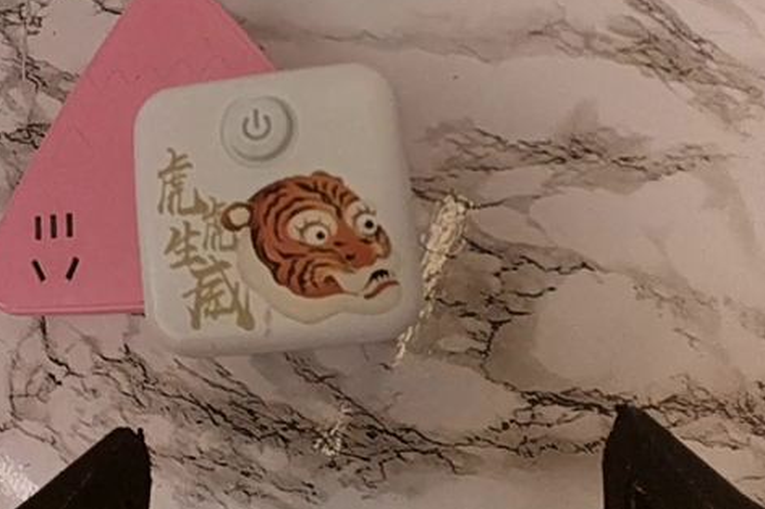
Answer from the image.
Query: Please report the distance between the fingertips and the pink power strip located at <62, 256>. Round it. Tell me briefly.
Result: About 12 cm from the pink power strip located at <62, 256>.
